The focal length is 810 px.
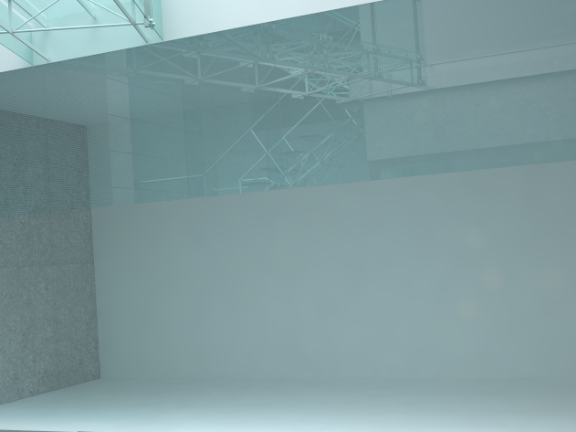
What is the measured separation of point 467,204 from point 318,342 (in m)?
1.88

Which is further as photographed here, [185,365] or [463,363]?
[185,365]

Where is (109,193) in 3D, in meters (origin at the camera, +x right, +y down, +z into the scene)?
(-1.24, -0.16, 5.67)

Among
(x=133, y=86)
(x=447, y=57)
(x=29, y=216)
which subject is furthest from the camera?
(x=29, y=216)

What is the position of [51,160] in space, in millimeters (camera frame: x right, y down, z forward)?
(-1705, -401, 5886)

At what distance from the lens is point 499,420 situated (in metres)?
5.18

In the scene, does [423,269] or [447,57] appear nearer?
[447,57]

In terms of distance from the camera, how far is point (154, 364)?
8.20 meters

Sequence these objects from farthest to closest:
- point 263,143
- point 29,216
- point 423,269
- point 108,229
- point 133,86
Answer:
point 108,229, point 29,216, point 423,269, point 133,86, point 263,143

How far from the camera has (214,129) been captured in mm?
5346

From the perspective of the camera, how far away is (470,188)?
273 inches

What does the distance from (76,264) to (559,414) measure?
16.5 feet

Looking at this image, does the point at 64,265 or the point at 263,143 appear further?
the point at 64,265

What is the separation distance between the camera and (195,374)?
26.2 feet

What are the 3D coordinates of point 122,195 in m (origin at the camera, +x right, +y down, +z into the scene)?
(-1.14, -0.14, 5.63)

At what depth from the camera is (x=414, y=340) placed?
711 cm

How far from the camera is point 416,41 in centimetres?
480

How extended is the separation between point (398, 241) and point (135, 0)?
3.44 meters

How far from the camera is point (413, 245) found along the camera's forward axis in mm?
7128

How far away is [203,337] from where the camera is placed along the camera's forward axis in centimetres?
798

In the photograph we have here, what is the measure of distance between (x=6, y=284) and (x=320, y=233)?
288 cm

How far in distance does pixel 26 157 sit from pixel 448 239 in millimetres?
3520

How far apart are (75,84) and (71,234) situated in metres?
2.75
